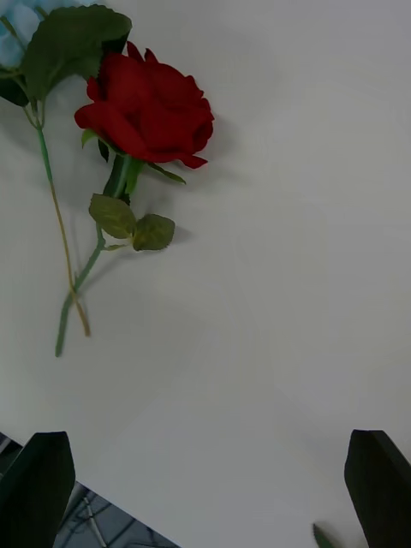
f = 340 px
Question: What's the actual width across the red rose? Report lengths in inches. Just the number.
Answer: 3.2

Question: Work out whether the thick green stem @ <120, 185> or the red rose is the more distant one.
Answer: thick green stem

